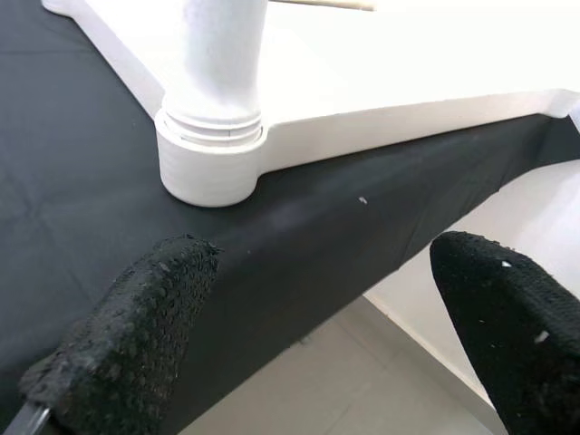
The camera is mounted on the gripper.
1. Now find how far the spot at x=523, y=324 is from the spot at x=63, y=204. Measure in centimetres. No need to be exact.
18 cm.
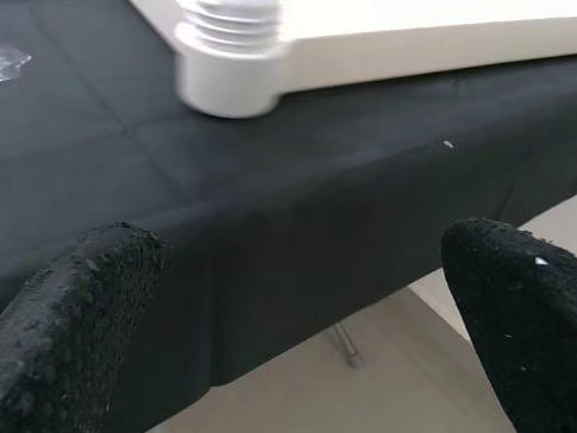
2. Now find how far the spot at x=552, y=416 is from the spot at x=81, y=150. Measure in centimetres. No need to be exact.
19 cm.
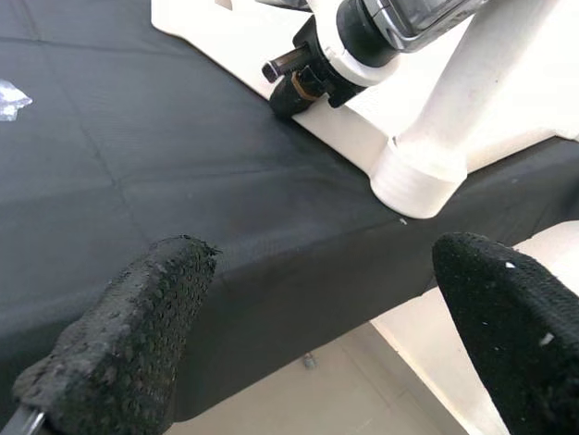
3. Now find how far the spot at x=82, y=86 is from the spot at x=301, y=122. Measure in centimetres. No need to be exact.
16 cm.
